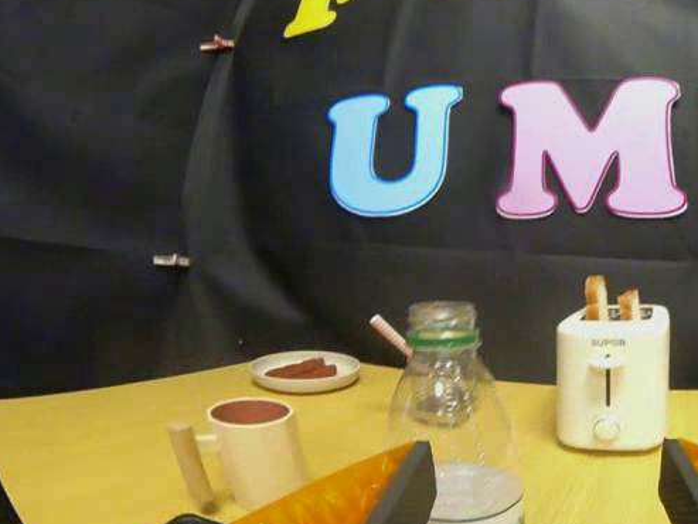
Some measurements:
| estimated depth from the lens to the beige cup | 34 cm. |
